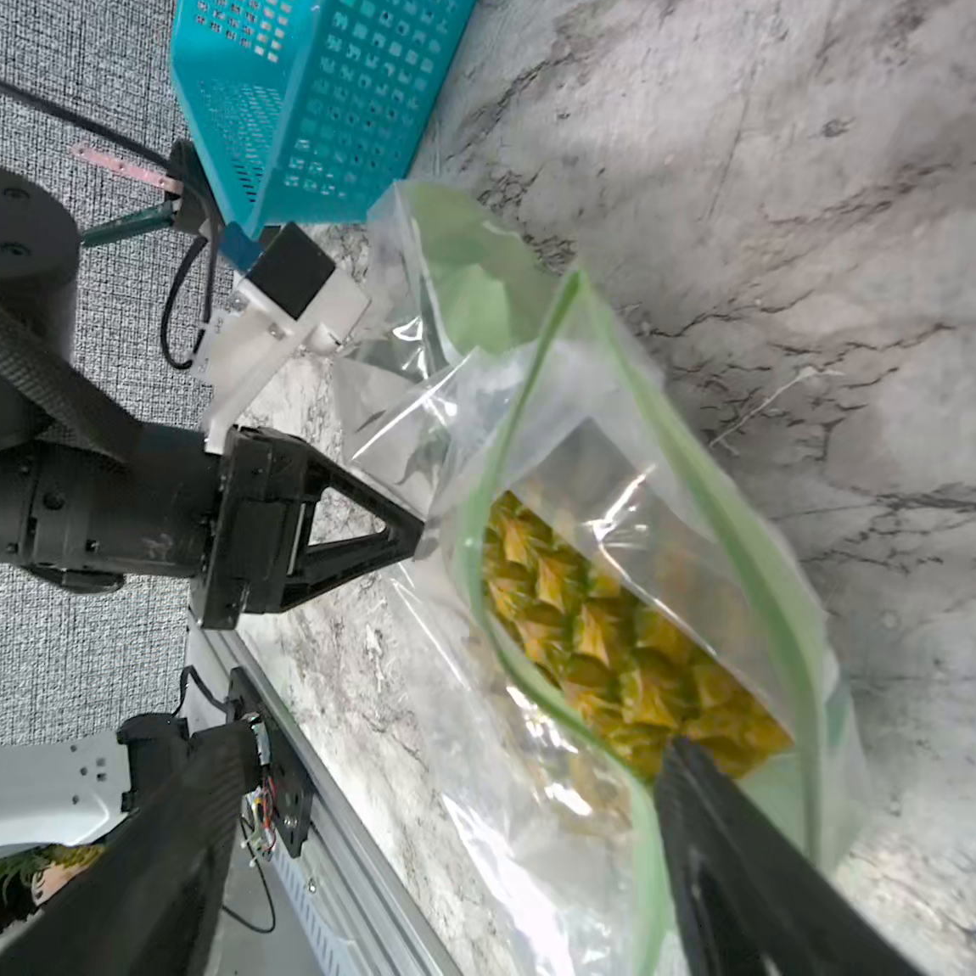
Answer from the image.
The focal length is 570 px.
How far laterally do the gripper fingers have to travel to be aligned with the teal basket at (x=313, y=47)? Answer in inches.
left by 3.0 in

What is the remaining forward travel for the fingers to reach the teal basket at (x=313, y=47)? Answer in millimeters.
300 mm

